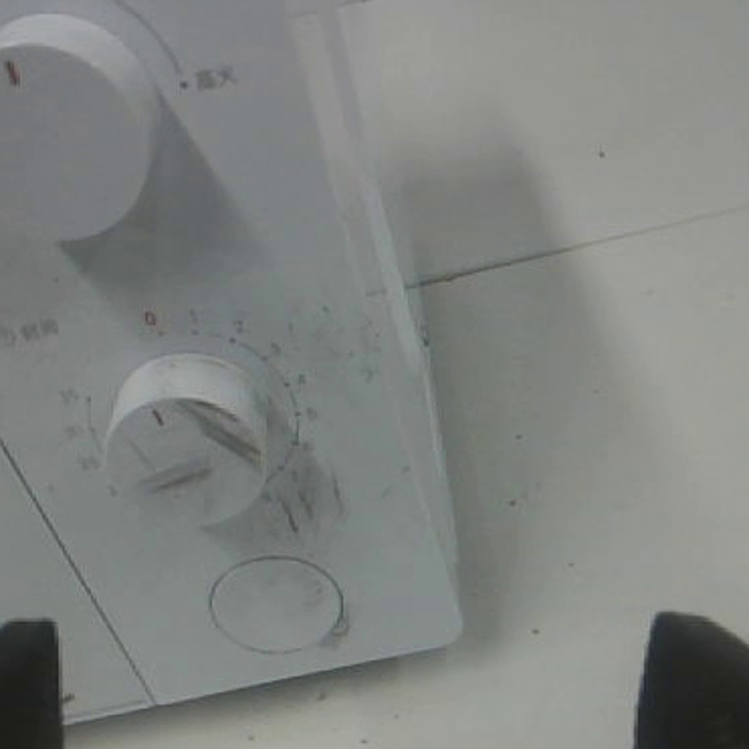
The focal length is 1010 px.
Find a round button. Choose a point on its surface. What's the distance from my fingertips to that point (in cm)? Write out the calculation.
Where the fingertips would meet: at (350, 690), depth ≈ 12.0 cm
Round button: at (279, 604), depth ≈ 27.2 cm
Forward = object depth − fingertip depth = 27.2 − 12.0 = 15.2 cm
Right of the fingertips ≈ -1.9 cm
Down from the fingertips ≈ 1.6 cm
Total distance = √(forward² + right² + down²) = √(15.2² + (-1.9)² + 1.6²) = 15.4 cm
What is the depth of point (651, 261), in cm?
46.2
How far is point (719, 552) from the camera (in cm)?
30.8
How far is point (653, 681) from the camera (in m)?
0.117
